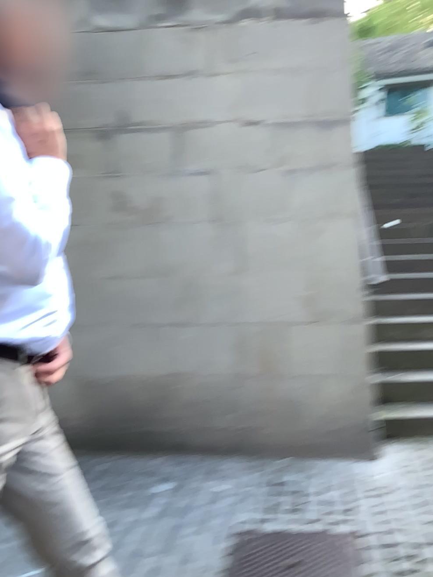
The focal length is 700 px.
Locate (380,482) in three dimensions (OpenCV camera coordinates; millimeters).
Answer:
(817, 962, 3498)

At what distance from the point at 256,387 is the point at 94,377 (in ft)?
3.10

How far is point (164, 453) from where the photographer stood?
405 cm

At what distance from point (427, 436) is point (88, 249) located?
2.28 m

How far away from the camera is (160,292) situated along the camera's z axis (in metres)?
4.05

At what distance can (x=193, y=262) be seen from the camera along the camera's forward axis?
401cm

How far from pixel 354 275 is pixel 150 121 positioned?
1470mm

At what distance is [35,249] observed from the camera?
1353mm

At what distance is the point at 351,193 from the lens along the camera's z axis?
3828 millimetres

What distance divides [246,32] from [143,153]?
0.91 m

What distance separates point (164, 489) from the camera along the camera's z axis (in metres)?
3.49

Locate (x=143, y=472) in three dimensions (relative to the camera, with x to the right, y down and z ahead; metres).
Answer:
(-0.37, 0.95, 3.71)

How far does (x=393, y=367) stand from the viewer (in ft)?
15.7

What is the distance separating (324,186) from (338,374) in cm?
105

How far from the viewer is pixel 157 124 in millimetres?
4016

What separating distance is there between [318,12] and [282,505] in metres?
2.64

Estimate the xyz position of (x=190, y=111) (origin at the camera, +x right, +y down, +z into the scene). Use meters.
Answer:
(-0.15, -1.02, 3.98)

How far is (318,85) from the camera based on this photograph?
12.7ft
